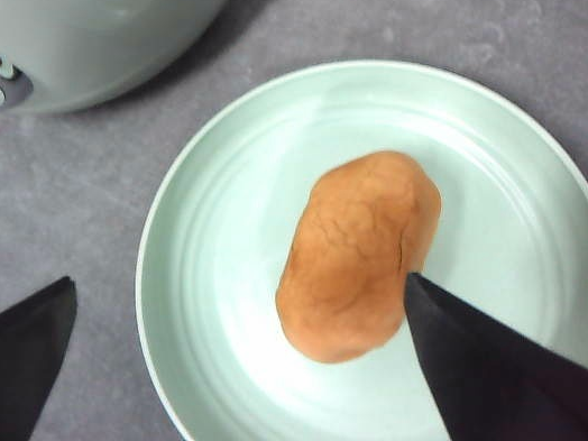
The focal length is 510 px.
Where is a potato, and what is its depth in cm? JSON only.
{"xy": [369, 219], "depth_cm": 19.1}
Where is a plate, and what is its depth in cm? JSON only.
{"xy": [512, 244], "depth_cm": 22.2}
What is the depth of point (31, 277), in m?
0.291
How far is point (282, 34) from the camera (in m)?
0.293
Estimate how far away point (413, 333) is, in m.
0.120
